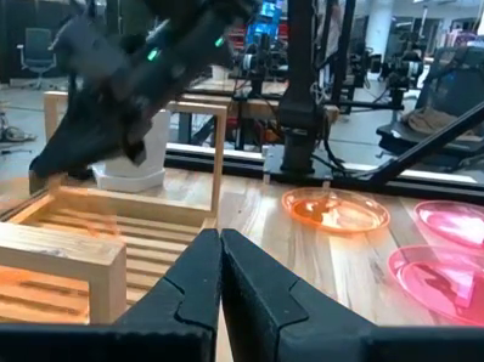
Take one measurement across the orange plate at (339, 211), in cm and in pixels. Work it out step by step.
Physical span ≈ 15.8 cm
Opposite edges: (285, 207), (388, 215)
Span in pixels = √((388 - 285)² + (215 - 207)²) = 103 px
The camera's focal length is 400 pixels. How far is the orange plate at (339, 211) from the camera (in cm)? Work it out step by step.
Distance from the camera = focal length × physical span / span in pixels = 400 × 15.8 / 103 = 61.4 cm
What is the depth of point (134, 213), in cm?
55.5
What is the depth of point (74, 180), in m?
0.693
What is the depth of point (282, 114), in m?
0.712
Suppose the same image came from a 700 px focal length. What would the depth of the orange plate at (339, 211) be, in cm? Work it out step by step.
Distance from the camera = focal length × physical span / span in pixels = 700 × 15.8 / 103 = 107.4 cm
